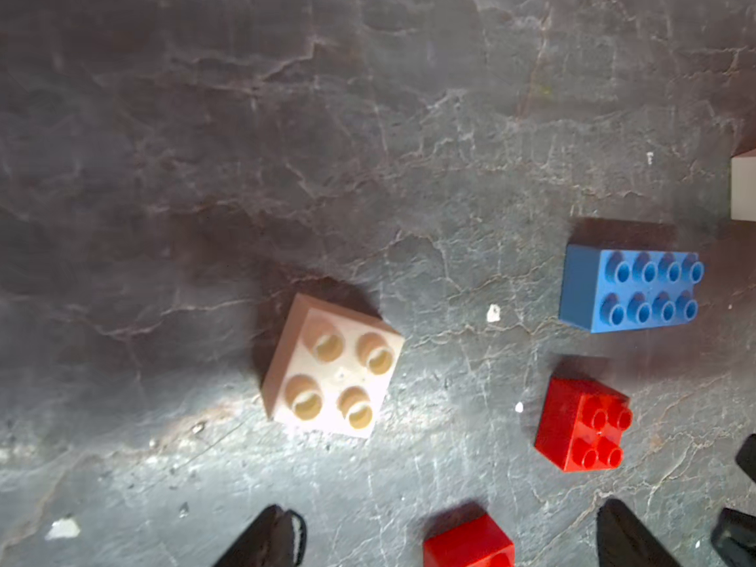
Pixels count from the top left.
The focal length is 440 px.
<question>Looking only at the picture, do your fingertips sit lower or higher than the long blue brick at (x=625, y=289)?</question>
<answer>Lower</answer>
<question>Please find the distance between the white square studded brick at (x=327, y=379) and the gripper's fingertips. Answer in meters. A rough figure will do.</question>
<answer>0.05 m</answer>
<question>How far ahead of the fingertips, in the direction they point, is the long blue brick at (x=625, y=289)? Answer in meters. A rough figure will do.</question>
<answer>0.10 m</answer>
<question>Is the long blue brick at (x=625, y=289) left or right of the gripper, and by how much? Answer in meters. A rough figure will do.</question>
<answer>Right by 0.07 m</answer>
